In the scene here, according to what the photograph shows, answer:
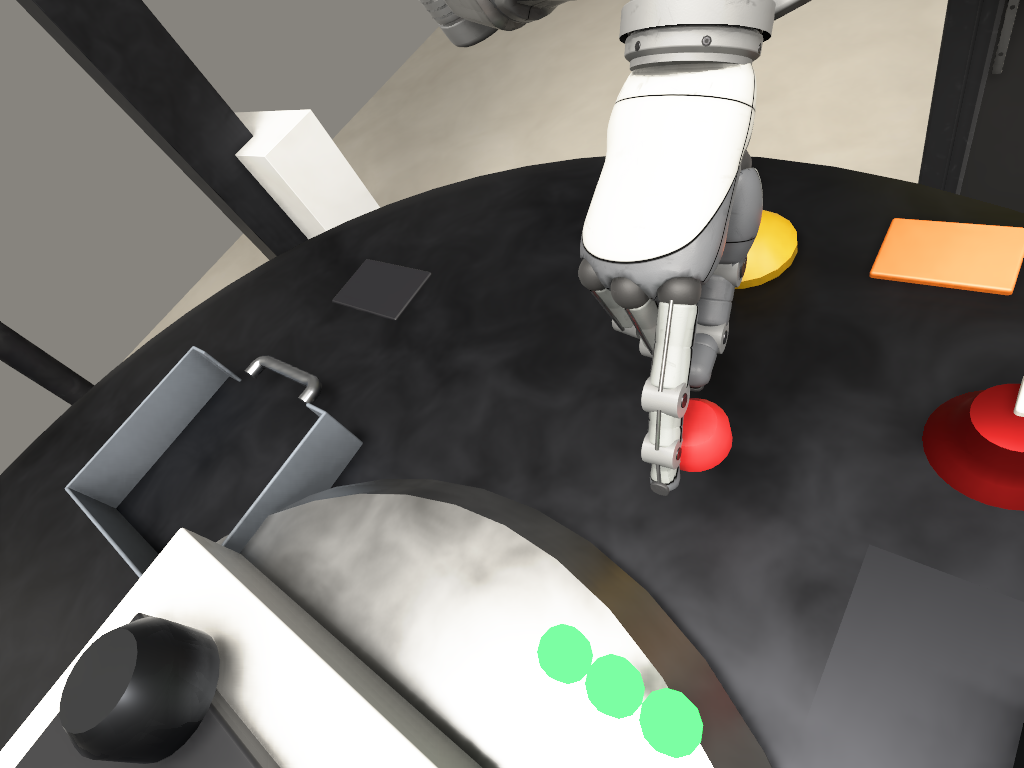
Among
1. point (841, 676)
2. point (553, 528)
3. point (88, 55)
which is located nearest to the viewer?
point (841, 676)

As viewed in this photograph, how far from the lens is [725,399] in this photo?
35.3cm

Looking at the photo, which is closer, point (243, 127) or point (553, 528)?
point (553, 528)

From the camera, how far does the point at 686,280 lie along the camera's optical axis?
0.818ft

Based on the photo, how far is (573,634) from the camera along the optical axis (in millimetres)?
222

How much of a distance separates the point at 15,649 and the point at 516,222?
0.557m

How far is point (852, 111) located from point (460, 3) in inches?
68.42

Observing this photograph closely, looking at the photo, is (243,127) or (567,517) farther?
(243,127)

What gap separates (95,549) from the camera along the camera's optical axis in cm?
50.9

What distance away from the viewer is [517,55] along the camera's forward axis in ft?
9.376

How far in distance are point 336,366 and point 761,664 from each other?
0.400m

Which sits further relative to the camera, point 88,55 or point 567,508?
point 88,55

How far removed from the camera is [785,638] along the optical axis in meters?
0.271

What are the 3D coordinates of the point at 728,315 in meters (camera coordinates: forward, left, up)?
(0.298, -0.112, 0.035)

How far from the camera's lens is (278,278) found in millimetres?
654

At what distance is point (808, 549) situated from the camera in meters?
0.289

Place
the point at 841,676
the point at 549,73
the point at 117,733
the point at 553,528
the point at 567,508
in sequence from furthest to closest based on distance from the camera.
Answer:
the point at 549,73, the point at 567,508, the point at 553,528, the point at 841,676, the point at 117,733

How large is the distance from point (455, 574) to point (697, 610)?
0.129 metres

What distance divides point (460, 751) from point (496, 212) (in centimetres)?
44.6

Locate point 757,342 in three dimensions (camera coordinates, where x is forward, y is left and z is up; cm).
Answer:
(36.6, -15.5, 2.6)

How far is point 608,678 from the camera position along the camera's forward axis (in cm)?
20.8

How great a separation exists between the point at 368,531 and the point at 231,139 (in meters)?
1.372

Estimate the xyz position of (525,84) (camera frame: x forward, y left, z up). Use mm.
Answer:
(2653, -62, 1372)
